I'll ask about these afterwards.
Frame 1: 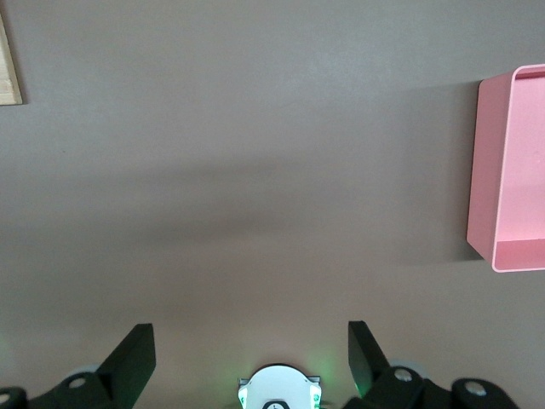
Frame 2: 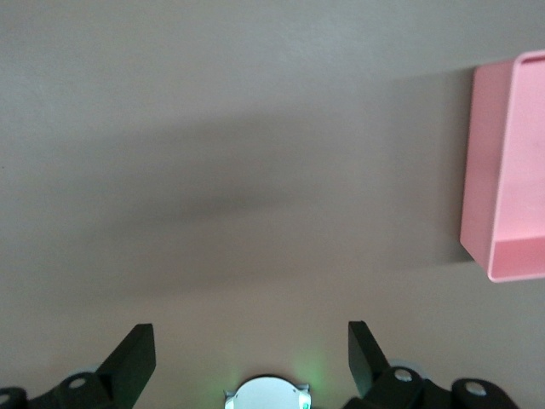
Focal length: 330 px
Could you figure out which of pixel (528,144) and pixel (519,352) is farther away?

Pixel (519,352)

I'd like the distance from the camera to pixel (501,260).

Roughly 53.7 cm

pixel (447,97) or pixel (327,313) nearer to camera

Pixel (447,97)

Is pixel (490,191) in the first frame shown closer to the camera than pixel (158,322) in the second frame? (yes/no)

Yes

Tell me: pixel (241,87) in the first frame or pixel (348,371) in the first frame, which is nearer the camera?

Pixel (241,87) in the first frame

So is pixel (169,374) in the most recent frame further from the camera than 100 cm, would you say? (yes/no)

No

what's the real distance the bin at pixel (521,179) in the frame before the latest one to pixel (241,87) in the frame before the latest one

Roughly 53.0 cm

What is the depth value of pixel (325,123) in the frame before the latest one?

Roughly 58.8 cm

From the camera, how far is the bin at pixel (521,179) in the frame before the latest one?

Roughly 59.1 cm

